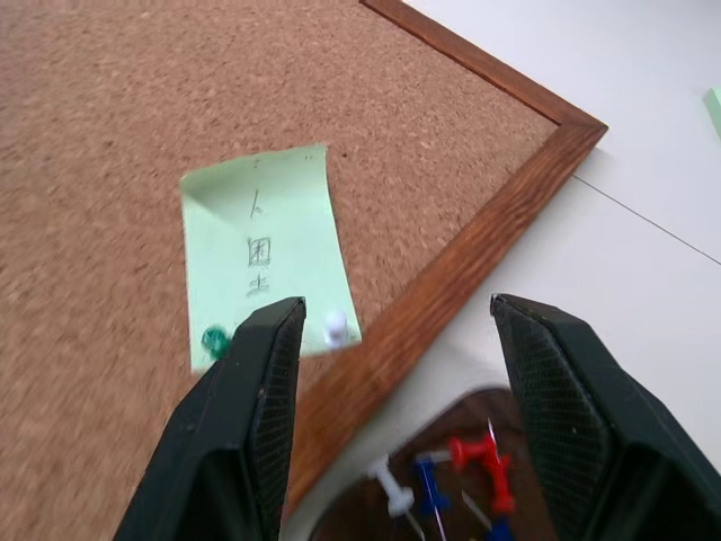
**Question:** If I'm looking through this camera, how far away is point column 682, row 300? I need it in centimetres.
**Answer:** around 18.4 cm

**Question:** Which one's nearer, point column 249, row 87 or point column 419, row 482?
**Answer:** point column 419, row 482

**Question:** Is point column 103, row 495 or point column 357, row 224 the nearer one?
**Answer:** point column 103, row 495

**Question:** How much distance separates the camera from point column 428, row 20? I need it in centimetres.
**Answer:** around 23.6 cm

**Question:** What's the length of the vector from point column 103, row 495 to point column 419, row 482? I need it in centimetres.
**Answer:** around 8.1 cm

